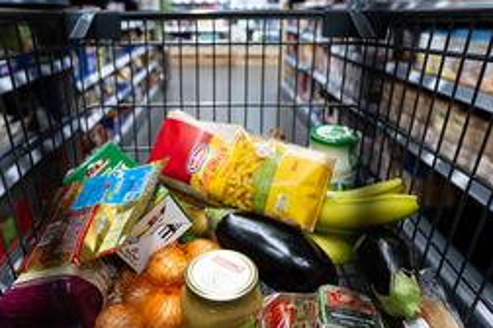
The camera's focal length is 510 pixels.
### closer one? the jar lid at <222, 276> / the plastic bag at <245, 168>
The jar lid

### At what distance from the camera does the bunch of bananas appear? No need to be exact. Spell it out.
Seventy-five centimetres

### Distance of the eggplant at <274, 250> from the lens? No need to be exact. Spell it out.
Sixty-eight centimetres

